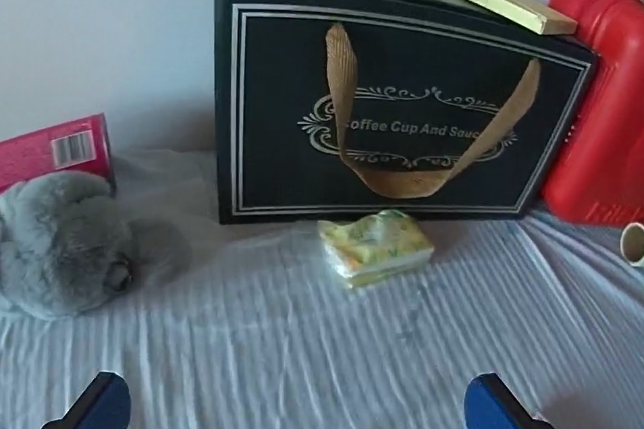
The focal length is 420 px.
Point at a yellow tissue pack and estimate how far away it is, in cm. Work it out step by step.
Pixel: (374, 247)
Edges: (372, 215), (383, 279)
Apparent size = sqrt((383 - 372)^2 + (279 - 215)^2) = 65 px
True size ≈ 4.9 cm
Distance = focal length * true size / apparent size = 420 * 4.9 / 65 = 31.7 cm
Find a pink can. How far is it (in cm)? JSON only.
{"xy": [3, 173], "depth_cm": 26.2}
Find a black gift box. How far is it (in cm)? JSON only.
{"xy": [395, 99], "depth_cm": 25.4}
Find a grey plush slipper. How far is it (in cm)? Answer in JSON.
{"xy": [57, 247], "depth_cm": 22.0}
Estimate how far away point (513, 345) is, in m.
0.273
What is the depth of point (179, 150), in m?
0.392
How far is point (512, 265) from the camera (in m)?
0.327
